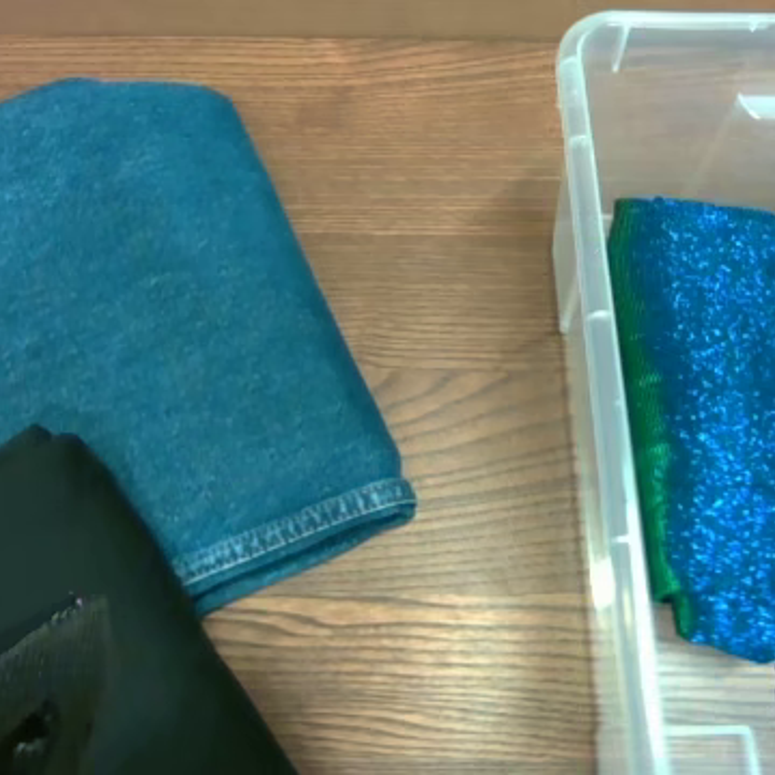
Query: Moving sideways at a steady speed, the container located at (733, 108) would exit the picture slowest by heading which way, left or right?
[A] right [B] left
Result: B
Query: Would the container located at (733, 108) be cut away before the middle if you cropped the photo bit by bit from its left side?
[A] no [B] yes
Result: A
